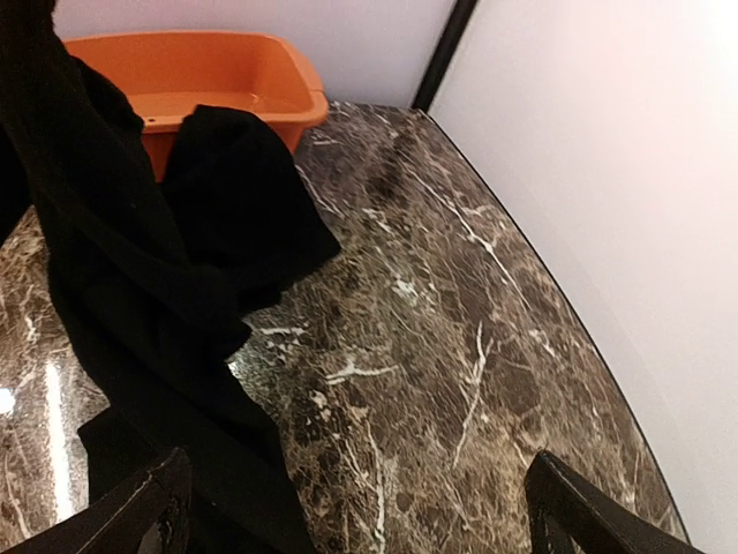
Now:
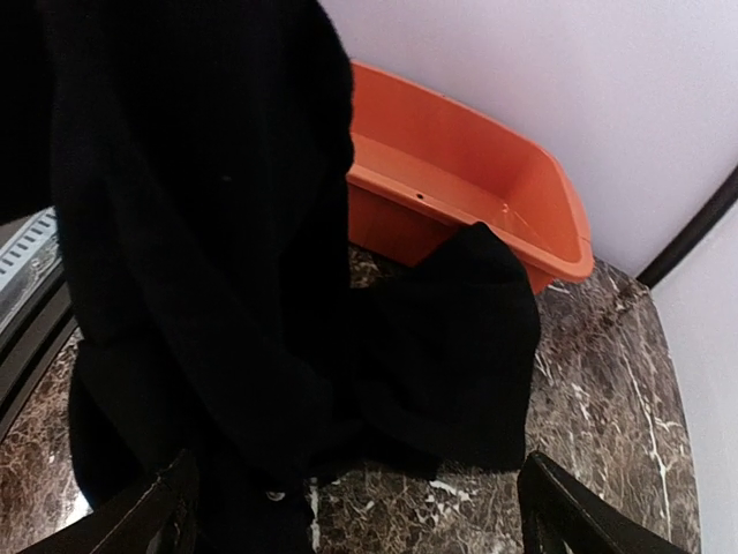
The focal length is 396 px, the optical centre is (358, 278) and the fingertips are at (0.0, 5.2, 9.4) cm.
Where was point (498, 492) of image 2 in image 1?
[327, 316]
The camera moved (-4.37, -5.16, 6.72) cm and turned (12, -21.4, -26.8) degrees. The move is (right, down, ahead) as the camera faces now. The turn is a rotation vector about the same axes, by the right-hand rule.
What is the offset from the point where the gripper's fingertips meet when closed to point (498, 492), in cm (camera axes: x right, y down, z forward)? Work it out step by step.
Same point in image 1: (327, 316)
Lens distortion: too large to triangulate
Depth by eye ≈ 27.7 cm
Right of the camera ≈ 11.5 cm
Down from the camera ≈ 17.5 cm
Offset = (right, down, depth) - fingertips = (11.5, 17.5, 27.7) - (0.0, 5.2, 9.4) = (11.5, 12.3, 18.3) cm
Would closing now pinch that exact spot? no
